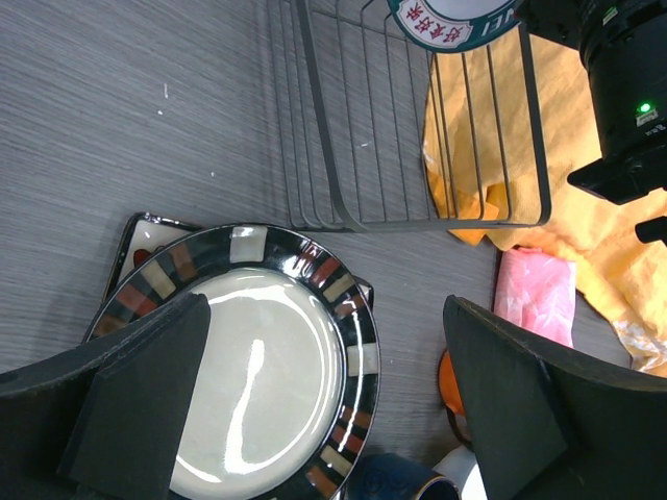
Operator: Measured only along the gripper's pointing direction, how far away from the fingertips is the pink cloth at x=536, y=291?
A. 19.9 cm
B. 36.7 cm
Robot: A
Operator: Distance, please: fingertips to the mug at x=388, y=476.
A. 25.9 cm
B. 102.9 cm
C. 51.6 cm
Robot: A
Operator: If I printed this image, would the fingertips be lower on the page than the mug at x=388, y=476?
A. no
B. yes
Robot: A
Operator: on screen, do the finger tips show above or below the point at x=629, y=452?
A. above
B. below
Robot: A
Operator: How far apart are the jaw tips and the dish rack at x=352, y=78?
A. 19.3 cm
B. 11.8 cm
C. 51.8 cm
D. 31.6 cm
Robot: D
